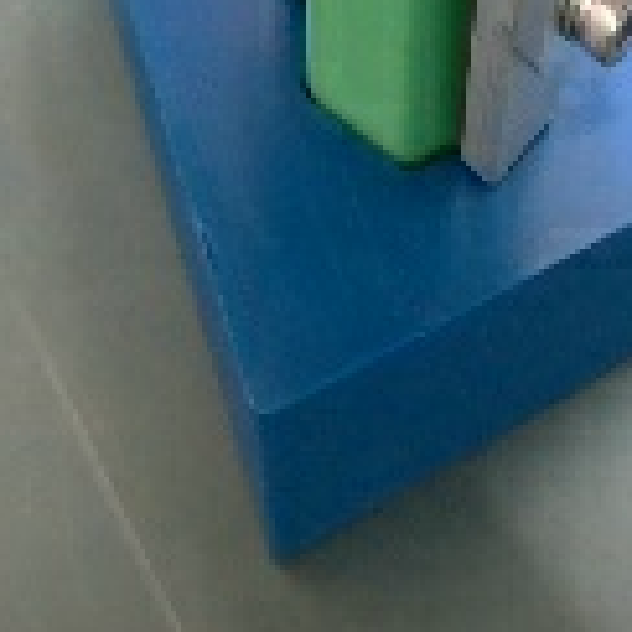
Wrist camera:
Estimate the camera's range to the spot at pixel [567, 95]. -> 13.7cm
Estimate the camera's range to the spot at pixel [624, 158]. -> 13.3cm
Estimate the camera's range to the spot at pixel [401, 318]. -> 12.1cm
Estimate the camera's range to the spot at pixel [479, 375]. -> 14.0cm
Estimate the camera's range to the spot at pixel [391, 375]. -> 12.5cm
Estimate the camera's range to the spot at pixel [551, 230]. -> 12.6cm
